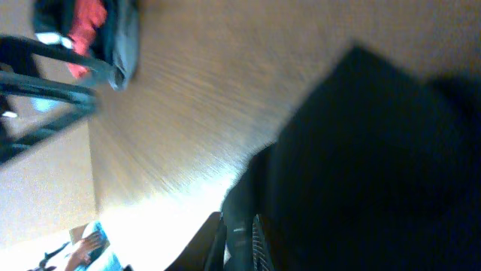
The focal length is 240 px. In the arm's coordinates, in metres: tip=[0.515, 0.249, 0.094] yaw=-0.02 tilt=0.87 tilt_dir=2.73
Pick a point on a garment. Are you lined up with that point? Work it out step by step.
Garment: pixel (361, 184)
Going straight down, the gripper lands at: (340, 179)
Offset right in the picture: about 0.012 m
Offset up in the picture: about -0.002 m
Picture right, in the arm's axes = (cos(yaw), sin(yaw)) = (cos(-0.02), sin(-0.02)) = (1.000, -0.020)
Picture up, in the arm's axes = (-sin(yaw), cos(yaw)) = (0.020, 1.000)
Move = offset right * picture right + offset up * picture up = 0.012 * (1.000, -0.020) + (-0.002) * (0.020, 1.000) = (0.012, -0.002) m
Target = tip + move = (0.515, 0.249) + (0.012, -0.002) = (0.527, 0.247) m
Distance to move = sqrt(0.012^2 + (-0.002)^2) = 0.012 m
Lined up (within 0.02 m)? 0.012 < 0.02, so yes
